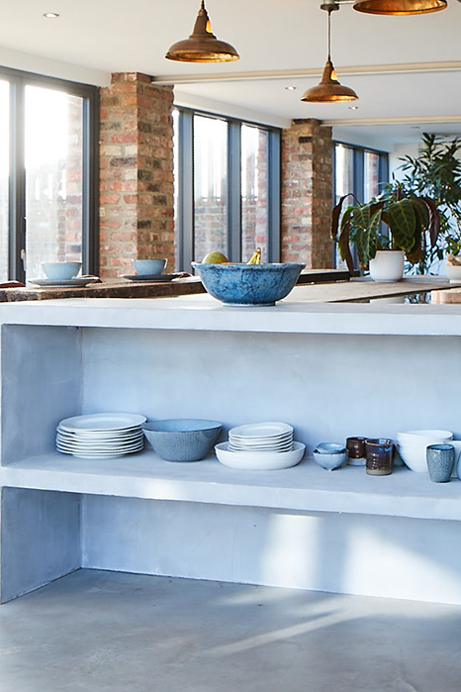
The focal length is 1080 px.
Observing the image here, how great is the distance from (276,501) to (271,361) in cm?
61

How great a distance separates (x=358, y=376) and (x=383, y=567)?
0.57 metres

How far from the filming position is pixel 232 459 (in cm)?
303

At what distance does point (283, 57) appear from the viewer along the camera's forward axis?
26.1 feet

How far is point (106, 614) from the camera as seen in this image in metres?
3.10

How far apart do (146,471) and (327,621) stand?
650 millimetres

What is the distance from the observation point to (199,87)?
9161mm

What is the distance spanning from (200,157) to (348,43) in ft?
10.4

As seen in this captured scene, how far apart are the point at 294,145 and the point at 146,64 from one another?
3.76 metres

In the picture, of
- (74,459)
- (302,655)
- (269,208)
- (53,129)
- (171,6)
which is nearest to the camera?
(302,655)

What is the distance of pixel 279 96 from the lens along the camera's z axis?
32.4ft

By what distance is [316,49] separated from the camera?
7.63 metres

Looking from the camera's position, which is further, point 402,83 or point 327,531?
point 402,83

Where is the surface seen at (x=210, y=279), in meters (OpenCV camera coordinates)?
(-0.06, -0.19, 3.07)

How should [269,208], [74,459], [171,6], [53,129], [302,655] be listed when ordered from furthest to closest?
[269,208]
[53,129]
[171,6]
[74,459]
[302,655]

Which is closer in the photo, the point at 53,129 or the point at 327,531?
the point at 327,531

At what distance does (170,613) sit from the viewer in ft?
10.2

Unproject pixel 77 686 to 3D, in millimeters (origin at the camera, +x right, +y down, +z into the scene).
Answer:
(-353, 788, 2564)

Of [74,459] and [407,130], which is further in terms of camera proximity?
[407,130]

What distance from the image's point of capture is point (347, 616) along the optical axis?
10.00ft

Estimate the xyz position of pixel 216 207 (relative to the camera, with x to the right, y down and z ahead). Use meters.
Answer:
(-0.14, -1.35, 10.47)

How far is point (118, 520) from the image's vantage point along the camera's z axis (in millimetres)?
3544

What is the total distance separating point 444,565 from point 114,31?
4.78 m
